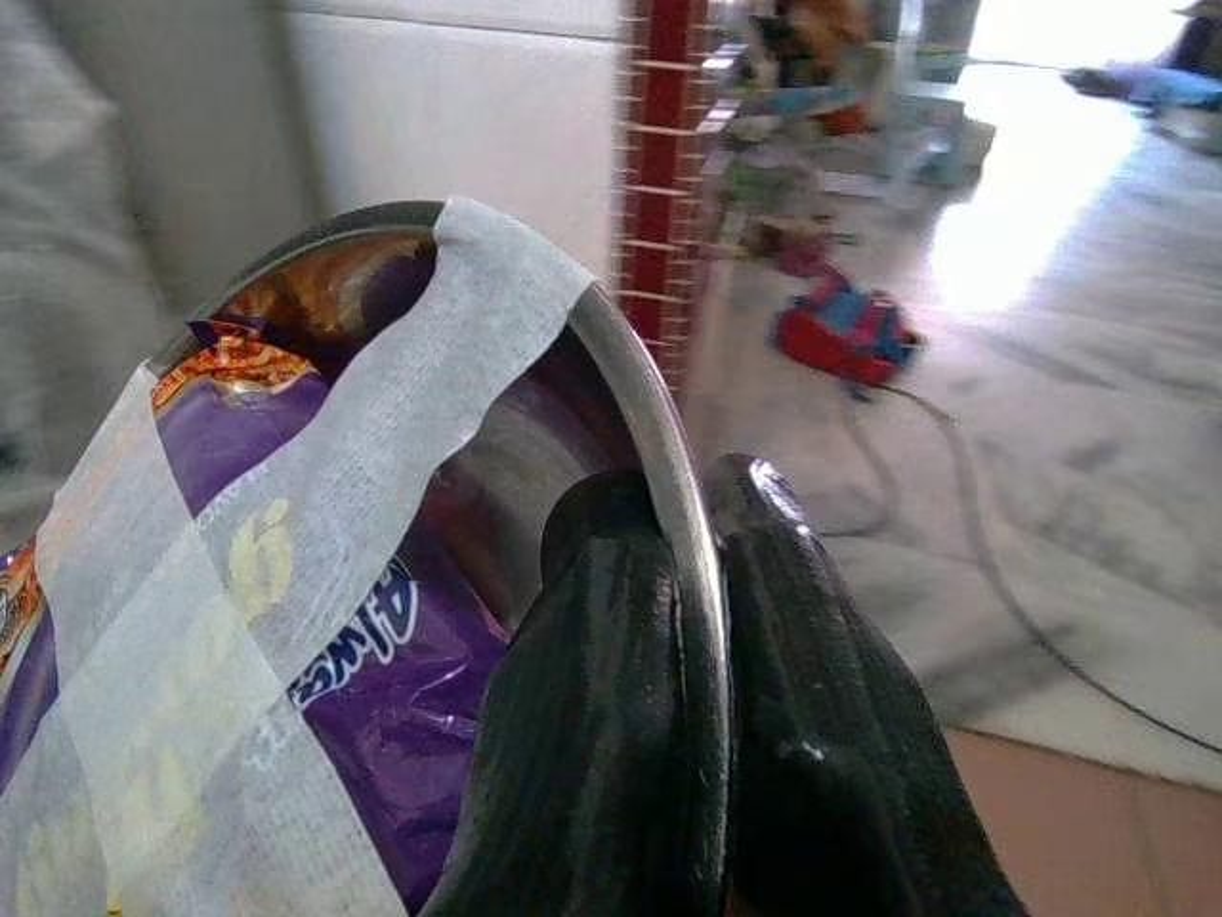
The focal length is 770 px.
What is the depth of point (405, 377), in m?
0.108
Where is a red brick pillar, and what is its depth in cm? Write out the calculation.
Position in the image: (669, 96)
Endpoints: (624, 194), (700, 197)
Size in pixels = √((700 − 624)² + (197 − 194)²) = 76 px
Actual size ≈ 6.9 cm
Depth = focal length × actual size ÷ size in pixels = 770 × 6.9 ÷ 76 = 69.9 cm
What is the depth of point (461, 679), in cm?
10.1
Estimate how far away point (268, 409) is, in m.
0.135
